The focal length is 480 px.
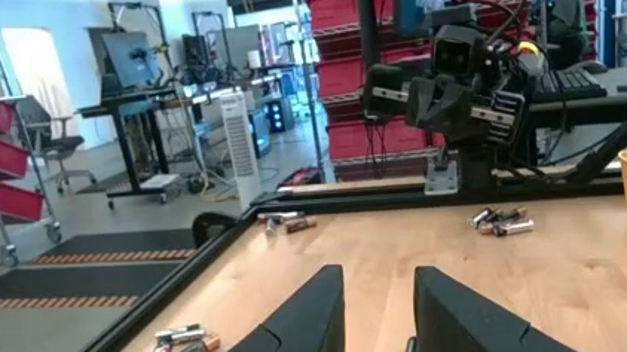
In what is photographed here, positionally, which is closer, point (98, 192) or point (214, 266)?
point (214, 266)

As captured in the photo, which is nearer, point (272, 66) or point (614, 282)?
point (614, 282)

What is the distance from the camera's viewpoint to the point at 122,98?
4.23 m

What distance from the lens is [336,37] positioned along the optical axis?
251.0cm

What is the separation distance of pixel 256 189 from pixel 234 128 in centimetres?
47.8

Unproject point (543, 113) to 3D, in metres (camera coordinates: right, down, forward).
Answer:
(0.536, -0.145, 1.100)

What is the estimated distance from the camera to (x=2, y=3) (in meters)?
4.51

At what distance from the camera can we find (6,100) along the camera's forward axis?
3.58 metres

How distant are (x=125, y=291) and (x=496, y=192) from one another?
8.273 ft

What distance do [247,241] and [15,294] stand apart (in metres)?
2.89

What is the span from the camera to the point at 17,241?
383.1cm

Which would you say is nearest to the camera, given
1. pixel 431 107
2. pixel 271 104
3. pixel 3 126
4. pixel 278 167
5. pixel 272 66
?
pixel 431 107

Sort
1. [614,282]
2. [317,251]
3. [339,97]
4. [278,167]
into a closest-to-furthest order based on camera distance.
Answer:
1. [614,282]
2. [317,251]
3. [339,97]
4. [278,167]

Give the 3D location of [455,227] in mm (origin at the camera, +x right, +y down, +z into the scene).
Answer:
(194, 71, 645)

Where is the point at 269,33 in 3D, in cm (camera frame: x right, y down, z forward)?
(-43.7, -144.6, 502.7)

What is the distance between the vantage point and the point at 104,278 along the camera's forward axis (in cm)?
298.1

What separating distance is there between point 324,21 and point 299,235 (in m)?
1.97

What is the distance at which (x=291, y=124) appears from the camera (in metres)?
5.53

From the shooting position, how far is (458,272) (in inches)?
20.47

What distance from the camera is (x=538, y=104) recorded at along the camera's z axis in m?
1.10

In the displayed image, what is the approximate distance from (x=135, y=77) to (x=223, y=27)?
41.88 inches

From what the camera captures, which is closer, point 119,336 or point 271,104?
point 119,336

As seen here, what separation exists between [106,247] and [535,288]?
3.61m
